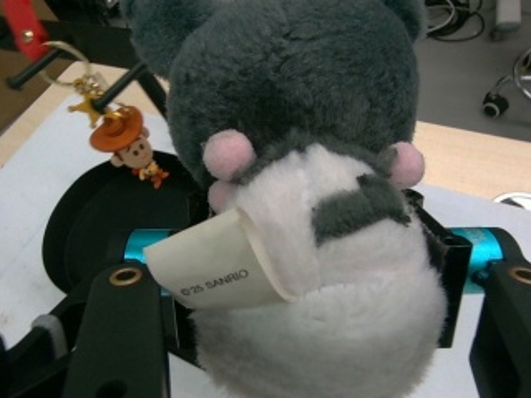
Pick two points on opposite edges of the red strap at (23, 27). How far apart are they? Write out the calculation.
Actual size ≈ 1.6 cm
Edge pixels: (13, 32), (39, 22)
Size in the image = sqrt((39 - 13)^2 + (32 - 22)^2) = 28 px
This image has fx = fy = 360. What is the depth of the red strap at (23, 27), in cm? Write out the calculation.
Distance from the camera = focal length * actual size / size in the image = 360 * 1.6 / 28 = 20.6 cm
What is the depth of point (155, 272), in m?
0.07
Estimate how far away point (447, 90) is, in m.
1.17
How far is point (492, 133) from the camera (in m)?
1.04
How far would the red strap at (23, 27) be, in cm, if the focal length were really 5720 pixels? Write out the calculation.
Distance from the camera = focal length * actual size / size in the image = 5720 * 1.6 / 28 = 326.9 cm
